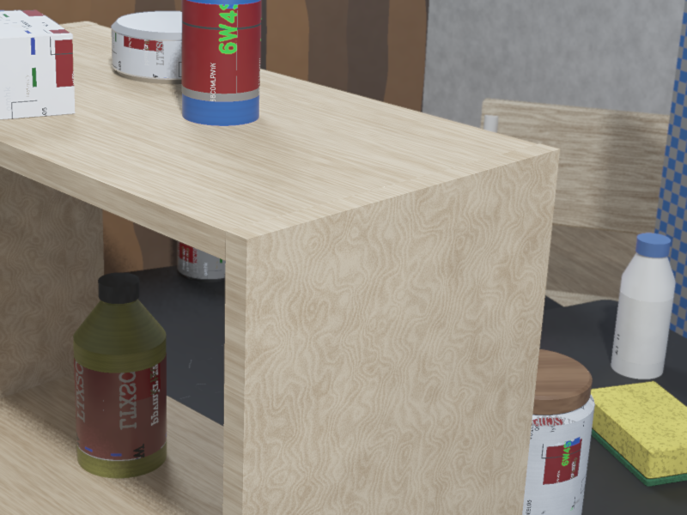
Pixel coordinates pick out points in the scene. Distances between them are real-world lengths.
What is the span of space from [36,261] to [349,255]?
498 mm

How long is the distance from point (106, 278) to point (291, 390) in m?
0.348

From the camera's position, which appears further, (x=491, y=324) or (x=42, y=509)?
(x=42, y=509)

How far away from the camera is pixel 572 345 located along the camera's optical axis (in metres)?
1.290

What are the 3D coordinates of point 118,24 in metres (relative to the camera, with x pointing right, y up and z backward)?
(-0.153, 0.159, -0.901)

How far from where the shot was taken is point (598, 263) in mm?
4205

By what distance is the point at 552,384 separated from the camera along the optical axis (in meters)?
0.909

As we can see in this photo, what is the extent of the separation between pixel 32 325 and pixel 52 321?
2.0 cm

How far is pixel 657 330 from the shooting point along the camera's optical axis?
3.968 ft

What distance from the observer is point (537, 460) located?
904 millimetres

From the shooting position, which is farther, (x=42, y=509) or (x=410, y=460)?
(x=42, y=509)

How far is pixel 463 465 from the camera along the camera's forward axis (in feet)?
2.619

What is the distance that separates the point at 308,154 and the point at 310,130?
5.2 cm

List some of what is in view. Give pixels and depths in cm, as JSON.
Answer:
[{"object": "bottle", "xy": [120, 384], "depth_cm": 96.5}]

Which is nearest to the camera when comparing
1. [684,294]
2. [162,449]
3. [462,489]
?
[462,489]

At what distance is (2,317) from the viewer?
108.5cm

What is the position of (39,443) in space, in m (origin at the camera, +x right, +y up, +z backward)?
(-0.238, -0.146, -1.038)

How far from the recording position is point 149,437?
0.992m
